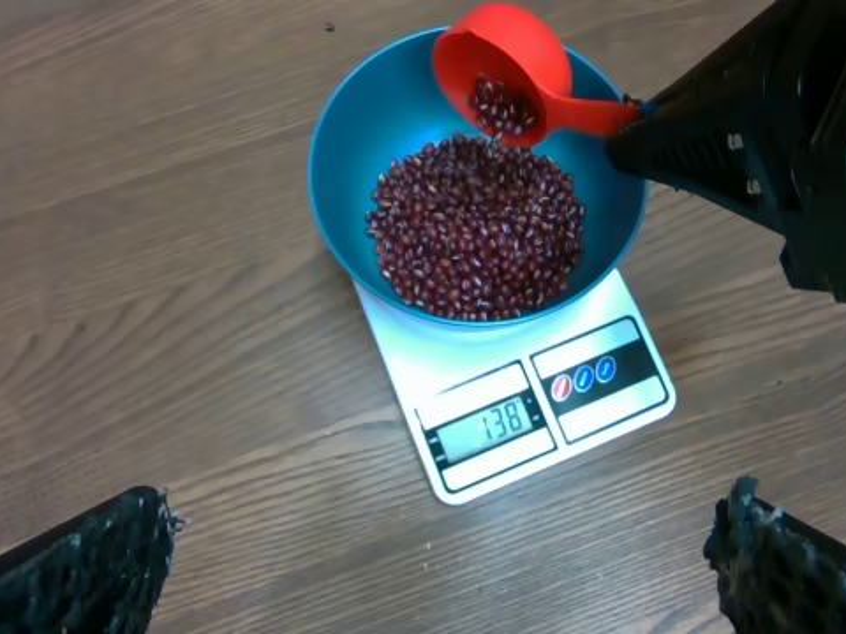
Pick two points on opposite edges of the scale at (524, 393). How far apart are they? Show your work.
Actual span ≈ 15.1 cm
Edges: (399, 399), (634, 302)
Apparent span = √((634 − 399)² + (399 − 302)²) = 254 px
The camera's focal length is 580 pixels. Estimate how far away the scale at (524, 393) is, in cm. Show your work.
Depth = focal length × actual span ÷ apparent span = 580 × 15.1 ÷ 254 = 34.5 cm
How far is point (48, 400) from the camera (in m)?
0.349
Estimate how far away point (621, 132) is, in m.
0.223
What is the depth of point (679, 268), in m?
0.375
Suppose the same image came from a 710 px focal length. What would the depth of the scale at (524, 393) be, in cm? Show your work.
Depth = focal length × actual span ÷ apparent span = 710 × 15.1 ÷ 254 = 42.2 cm
